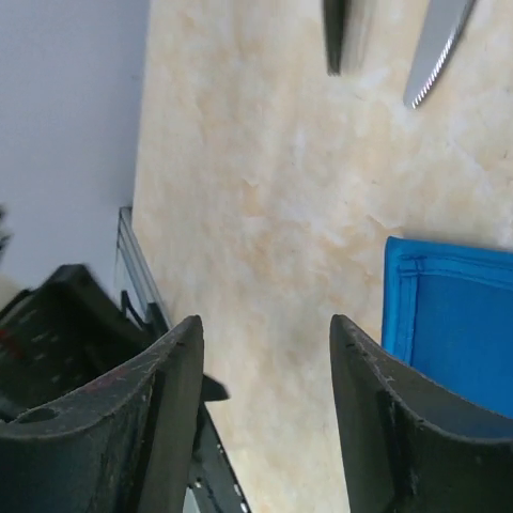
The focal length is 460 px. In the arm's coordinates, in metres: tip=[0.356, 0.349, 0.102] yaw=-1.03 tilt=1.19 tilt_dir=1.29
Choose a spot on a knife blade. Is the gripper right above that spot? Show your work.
Knife blade: pixel (421, 82)
Going straight down, the gripper lands at: (454, 295)
Gap right in the picture ≈ -0.022 m
Gap up in the picture ≈ 0.091 m
Picture right, in the arm's axes = (cos(yaw), sin(yaw)) = (cos(-1.03), sin(-1.03)) = (0.515, -0.857)
Picture up, in the arm's axes = (-sin(yaw), cos(yaw)) = (0.857, 0.515)
Move = gap right × picture right + gap up × picture up = -0.022 × (0.515, -0.857) + 0.091 × (0.857, 0.515) = (0.067, 0.066) m
Target = tip + move = (0.356, 0.349) + (0.067, 0.066) = (0.423, 0.415) m
Distance to move = √(0.067² + 0.066²) = 0.094 m
Lined up (within 0.02 m)? 0.094 ≥ 0.02, so no
